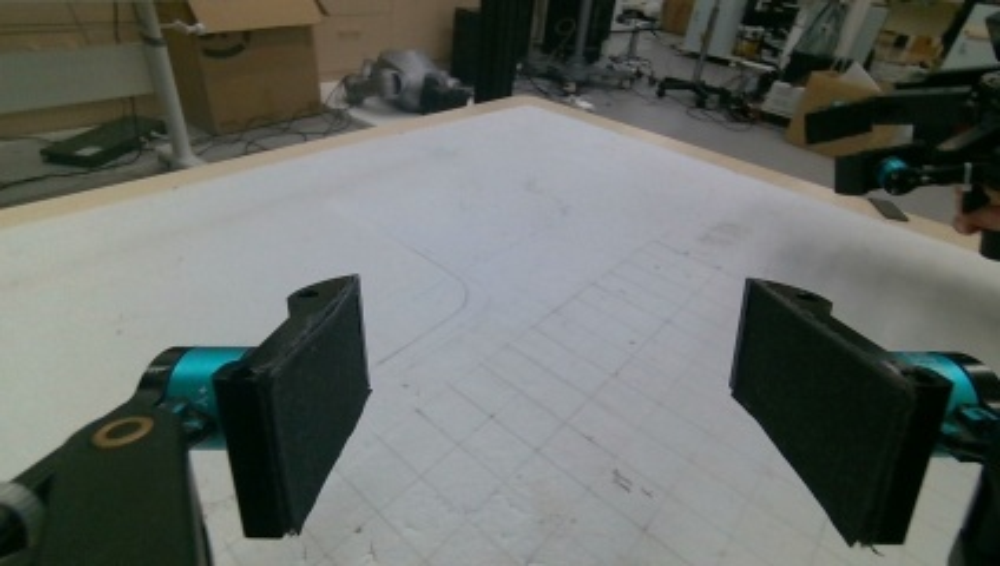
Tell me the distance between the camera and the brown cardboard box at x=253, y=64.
roughly 2.048 m
